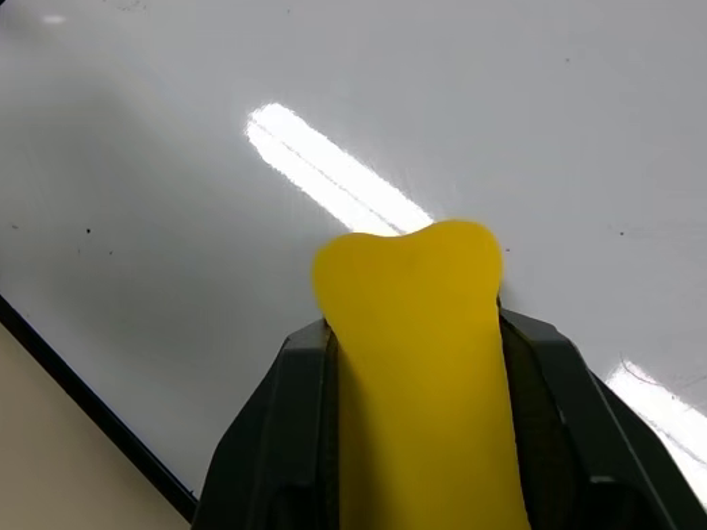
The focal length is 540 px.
From the camera's viewpoint, the closer of the point at column 134, row 442 and the point at column 344, row 92 is the point at column 134, row 442.
In this image, the depth of the point at column 248, row 267 is roughly 0.123 metres.
From the viewpoint of this photo, the point at column 434, row 119 is 0.129 metres away.
The point at column 396, row 188 appears at a camera distance of 0.125 metres.
The point at column 522, row 402 lies at roughly 0.079 metres from the camera.
The straight-line distance between the point at column 384, row 310 and the point at column 344, row 92 is 0.067 metres.
The vector from the point at column 522, row 402 to the point at column 434, row 119 has a length of 0.075 metres.
